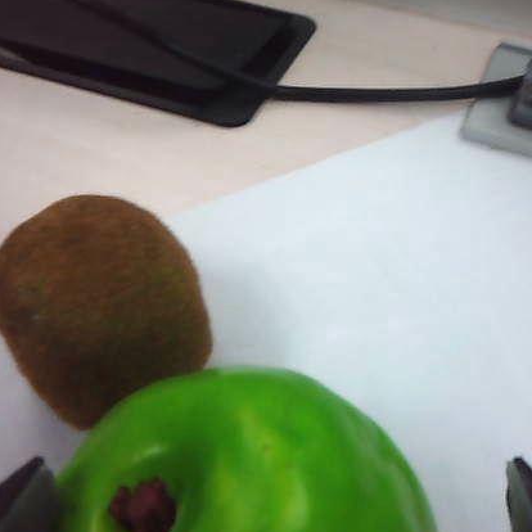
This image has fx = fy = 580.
If the gripper were to line up with the kiwi at [99, 311], would it shift left or right?
1: right
2: left
2
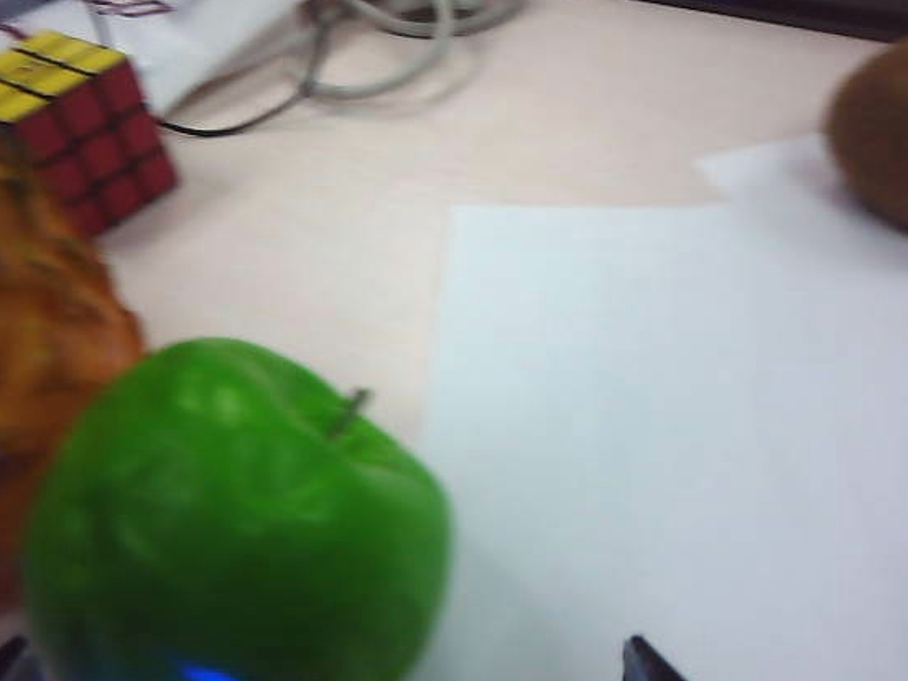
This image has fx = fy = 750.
If the gripper were to line up with the cube at [64, 92], would it shift left or right?
1: right
2: left
2
